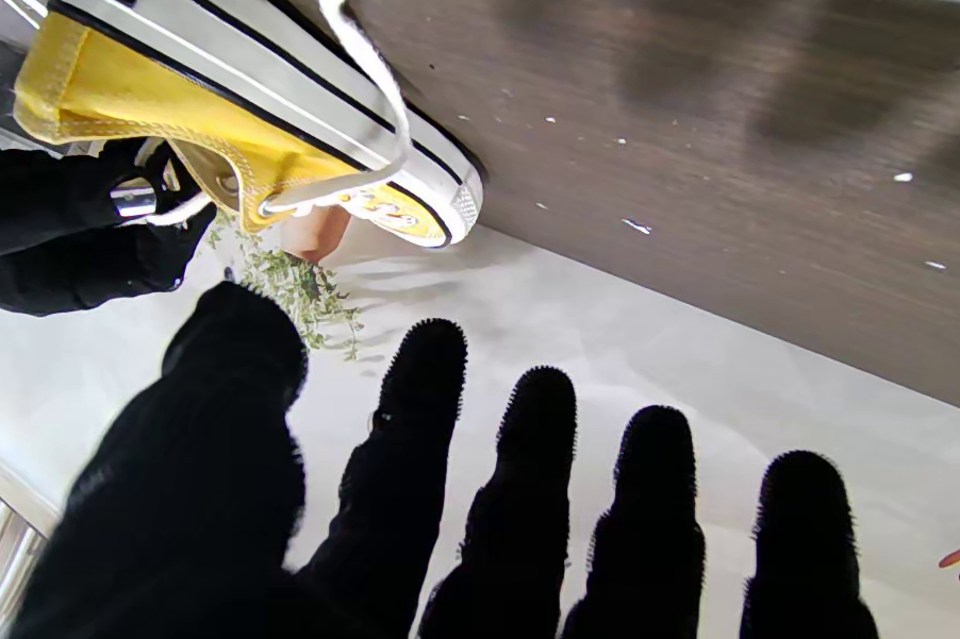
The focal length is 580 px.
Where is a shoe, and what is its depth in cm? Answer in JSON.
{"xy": [180, 57], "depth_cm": 16.5}
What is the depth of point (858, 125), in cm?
11.4
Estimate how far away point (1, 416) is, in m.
0.763
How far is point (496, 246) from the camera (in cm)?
56.7
